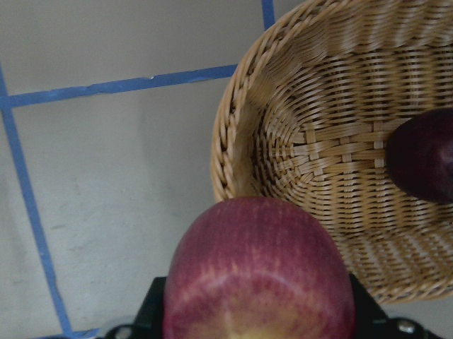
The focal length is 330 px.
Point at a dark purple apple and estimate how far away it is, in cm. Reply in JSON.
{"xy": [258, 272], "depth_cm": 11.2}
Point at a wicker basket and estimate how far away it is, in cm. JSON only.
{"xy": [342, 70], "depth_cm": 28.6}
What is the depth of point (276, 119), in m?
0.292
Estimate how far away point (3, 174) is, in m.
0.291
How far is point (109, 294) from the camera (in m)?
0.325
